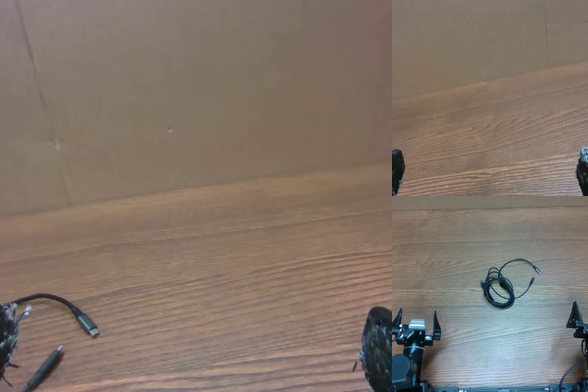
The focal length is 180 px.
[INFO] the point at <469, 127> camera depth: 41.5 centimetres
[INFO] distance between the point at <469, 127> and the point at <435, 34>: 33.3 centimetres
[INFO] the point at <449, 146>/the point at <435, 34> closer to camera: the point at <449, 146>
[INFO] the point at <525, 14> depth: 53.4 centimetres
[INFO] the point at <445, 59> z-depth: 60.2 centimetres
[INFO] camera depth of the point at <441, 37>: 56.9 centimetres
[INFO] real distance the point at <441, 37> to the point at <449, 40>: 2.7 centimetres
